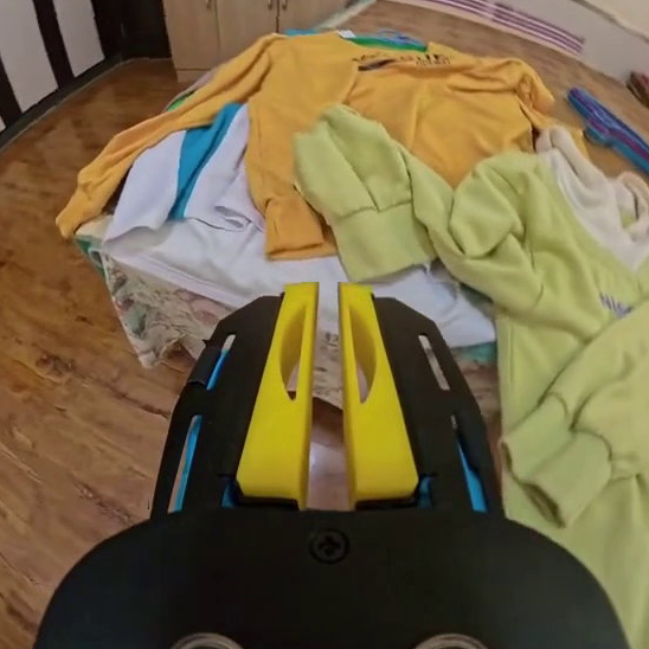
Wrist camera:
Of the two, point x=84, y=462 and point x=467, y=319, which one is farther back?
point x=84, y=462
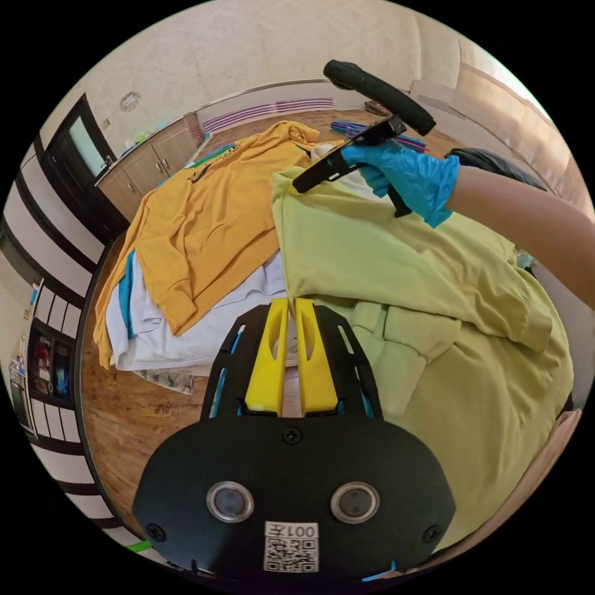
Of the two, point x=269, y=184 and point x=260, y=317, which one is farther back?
point x=269, y=184
